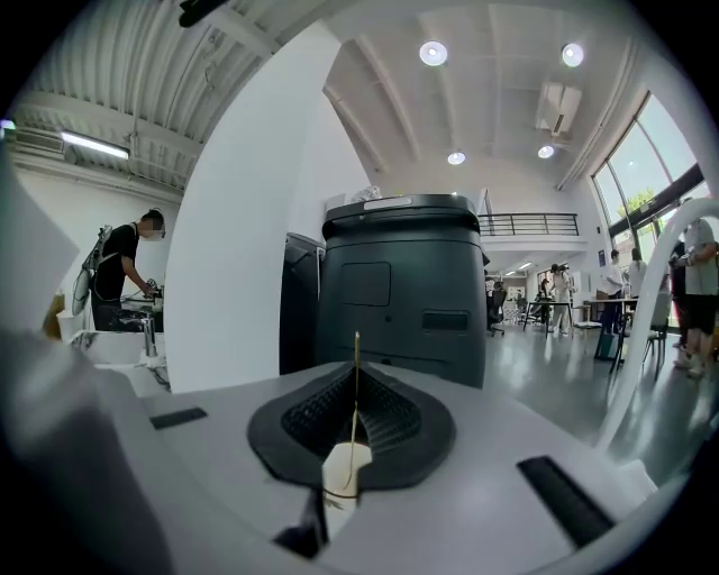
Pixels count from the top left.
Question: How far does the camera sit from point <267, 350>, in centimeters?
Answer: 34.9cm

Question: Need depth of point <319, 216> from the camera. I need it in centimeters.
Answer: 177.7cm

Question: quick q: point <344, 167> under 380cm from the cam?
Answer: yes

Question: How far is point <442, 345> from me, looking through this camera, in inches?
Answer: 15.4in

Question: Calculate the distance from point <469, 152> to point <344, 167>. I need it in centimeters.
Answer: 448.1cm

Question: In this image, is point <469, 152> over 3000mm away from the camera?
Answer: yes

